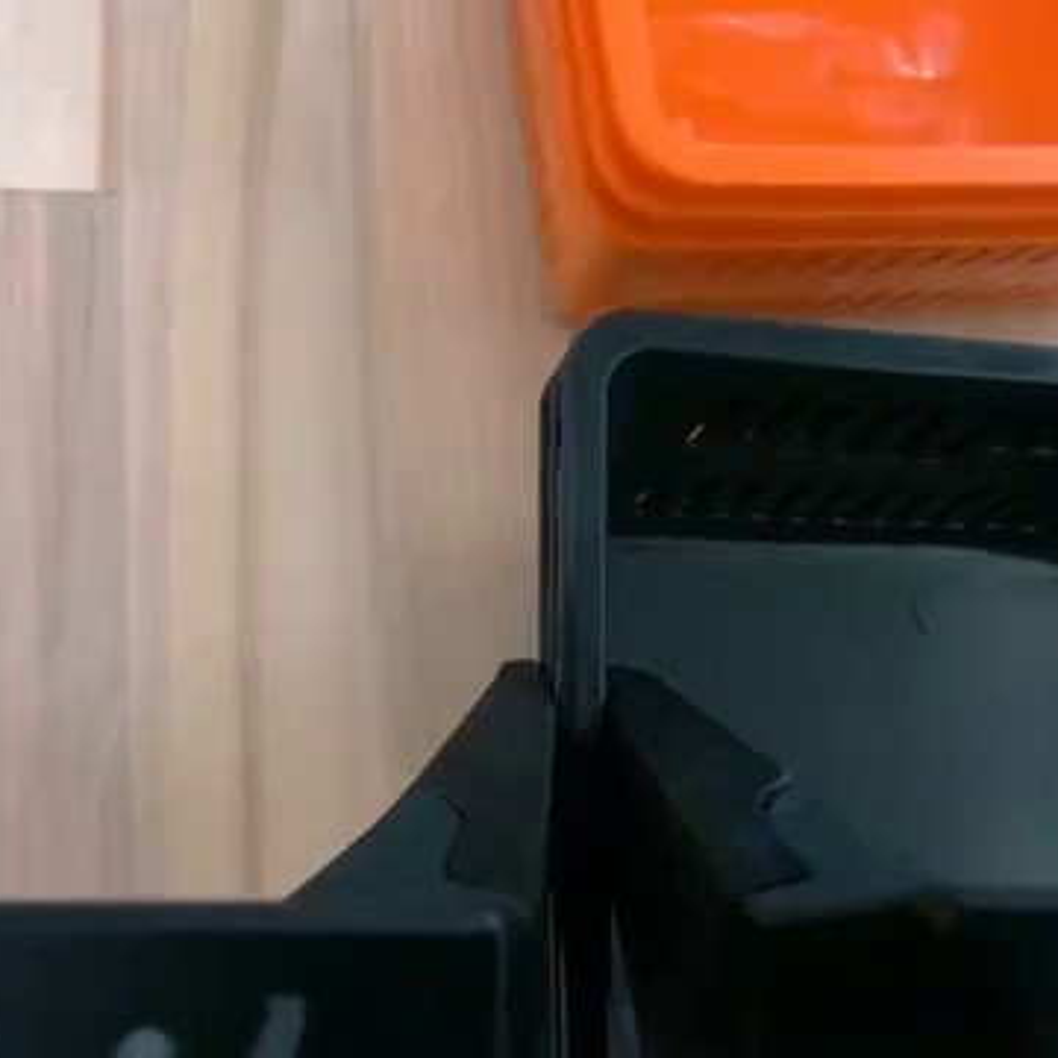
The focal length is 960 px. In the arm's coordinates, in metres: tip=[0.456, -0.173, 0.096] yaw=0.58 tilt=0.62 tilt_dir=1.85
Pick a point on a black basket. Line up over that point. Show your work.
Black basket: at (1027, 577)
Going straight down, the gripper lands at: (439, 725)
Offset right in the picture ≈ 0.105 m
Offset up in the picture ≈ 0.027 m
Picture right, in the arm's axes = (cos(yaw), sin(yaw)) = (cos(0.58), sin(0.58)) = (0.836, 0.548)
Picture up, in the arm's axes = (-sin(yaw), cos(yaw)) = (-0.548, 0.836)
Move = offset right * picture right + offset up * picture up = 0.105 * (0.836, 0.548) + 0.027 * (-0.548, 0.836) = (0.073, 0.080) m
New position = tip + move = (0.456, -0.173) + (0.073, 0.080) = (0.529, -0.093) m
Distance to move = sqrt(0.073^2 + 0.080^2) = 0.108 m
Already lined up (within 0.02 m)? 0.108 >= 0.02, so no
